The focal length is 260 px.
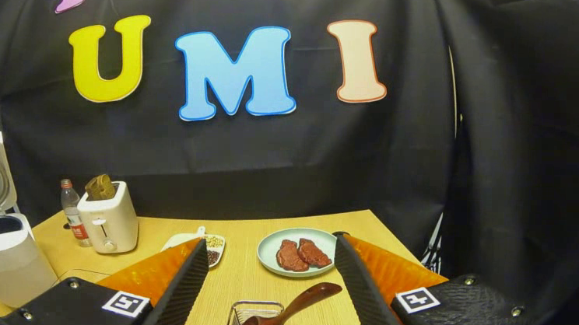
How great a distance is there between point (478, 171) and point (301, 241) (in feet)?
1.846

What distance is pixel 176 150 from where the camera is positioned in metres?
0.678

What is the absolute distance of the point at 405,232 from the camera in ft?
2.621

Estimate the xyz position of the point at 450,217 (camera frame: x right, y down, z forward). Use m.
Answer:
(0.570, 0.236, 0.735)

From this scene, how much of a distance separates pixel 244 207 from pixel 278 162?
0.612ft

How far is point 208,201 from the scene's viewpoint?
2.368 feet

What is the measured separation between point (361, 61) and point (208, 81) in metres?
0.463

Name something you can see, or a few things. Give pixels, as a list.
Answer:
- wooden spoon [283, 316]

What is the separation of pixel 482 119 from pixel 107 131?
1161mm

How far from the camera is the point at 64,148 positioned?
24.33 inches

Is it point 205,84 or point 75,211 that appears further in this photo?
point 205,84

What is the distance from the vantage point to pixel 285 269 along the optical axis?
0.487m

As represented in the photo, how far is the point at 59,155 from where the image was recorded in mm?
620

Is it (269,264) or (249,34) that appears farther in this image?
(249,34)

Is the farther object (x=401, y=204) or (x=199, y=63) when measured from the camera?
(x=401, y=204)

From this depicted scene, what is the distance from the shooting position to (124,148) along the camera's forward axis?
0.653 metres

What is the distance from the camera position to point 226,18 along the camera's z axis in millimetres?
611

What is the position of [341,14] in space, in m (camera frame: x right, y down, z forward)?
(0.175, -0.518, 0.644)
